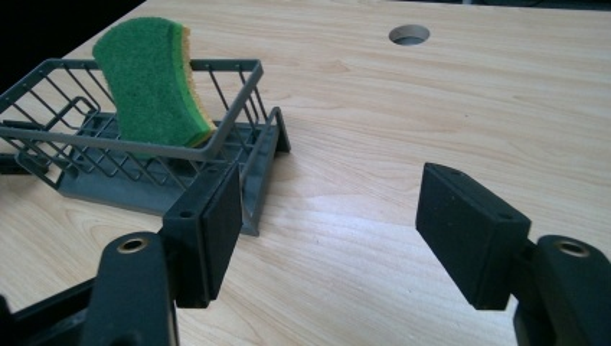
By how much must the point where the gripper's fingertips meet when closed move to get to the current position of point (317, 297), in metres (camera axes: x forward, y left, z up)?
(0.107, -0.001, -0.079)

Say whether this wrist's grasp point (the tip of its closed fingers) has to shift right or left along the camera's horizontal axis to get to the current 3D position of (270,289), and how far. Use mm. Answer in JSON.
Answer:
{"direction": "left", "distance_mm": 34}

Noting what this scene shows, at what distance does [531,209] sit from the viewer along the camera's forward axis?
0.232m

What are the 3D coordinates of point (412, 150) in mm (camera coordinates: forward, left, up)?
(283, -99, 21)

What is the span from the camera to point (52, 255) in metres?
0.282

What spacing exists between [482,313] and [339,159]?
161 millimetres

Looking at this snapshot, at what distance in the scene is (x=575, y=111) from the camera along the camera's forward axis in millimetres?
279

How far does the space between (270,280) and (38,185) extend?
29.9 cm

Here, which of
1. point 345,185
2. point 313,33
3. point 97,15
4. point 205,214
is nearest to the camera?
point 205,214

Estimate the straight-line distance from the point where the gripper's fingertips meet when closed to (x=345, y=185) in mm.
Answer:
162

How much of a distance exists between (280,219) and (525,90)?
269mm

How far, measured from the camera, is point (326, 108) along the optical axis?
13.27 inches

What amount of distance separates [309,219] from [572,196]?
0.200 meters

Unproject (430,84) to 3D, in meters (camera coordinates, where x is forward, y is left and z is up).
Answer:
(0.332, -0.134, 0.096)

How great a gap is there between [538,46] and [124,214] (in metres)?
0.464

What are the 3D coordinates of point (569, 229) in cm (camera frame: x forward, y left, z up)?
(21.9, -18.7, -3.9)

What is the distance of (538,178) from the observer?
0.246 metres

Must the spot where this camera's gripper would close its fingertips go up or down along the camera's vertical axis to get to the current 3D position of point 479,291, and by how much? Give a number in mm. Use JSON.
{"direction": "down", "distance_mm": 20}

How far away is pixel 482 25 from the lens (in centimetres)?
38.1

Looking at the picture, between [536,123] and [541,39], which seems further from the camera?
[541,39]

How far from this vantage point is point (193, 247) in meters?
0.071

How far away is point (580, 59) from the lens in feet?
1.039

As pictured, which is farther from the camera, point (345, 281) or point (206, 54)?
point (206, 54)

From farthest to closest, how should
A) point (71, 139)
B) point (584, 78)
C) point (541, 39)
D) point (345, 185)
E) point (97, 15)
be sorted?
point (97, 15)
point (541, 39)
point (584, 78)
point (345, 185)
point (71, 139)

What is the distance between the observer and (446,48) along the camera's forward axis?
36.5 centimetres

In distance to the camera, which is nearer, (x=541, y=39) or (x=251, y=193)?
(x=251, y=193)

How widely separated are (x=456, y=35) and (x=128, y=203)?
16.02 inches
